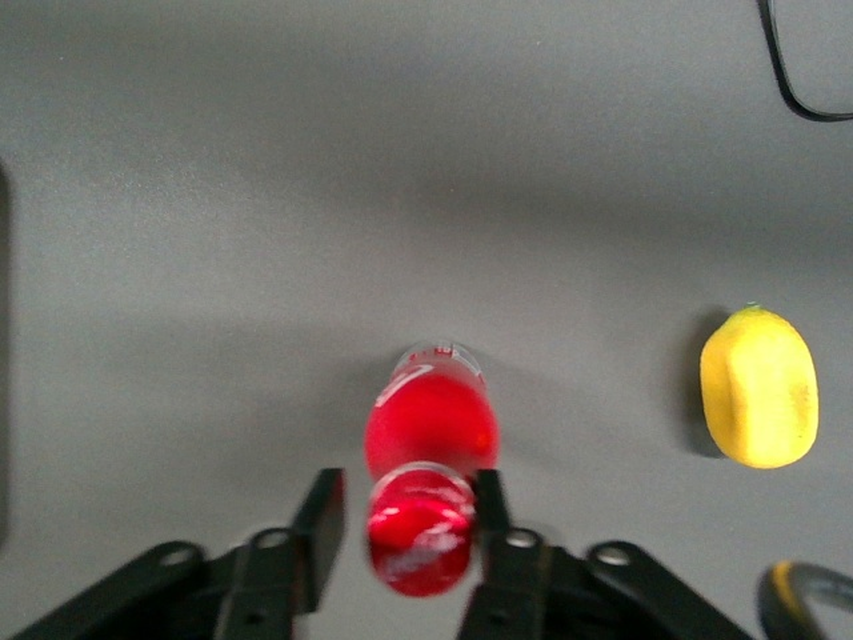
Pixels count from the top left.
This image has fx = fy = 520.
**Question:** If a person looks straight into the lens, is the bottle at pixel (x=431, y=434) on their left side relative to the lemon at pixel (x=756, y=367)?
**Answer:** No

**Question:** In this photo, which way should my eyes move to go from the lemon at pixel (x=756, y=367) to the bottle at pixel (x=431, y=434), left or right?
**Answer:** Left

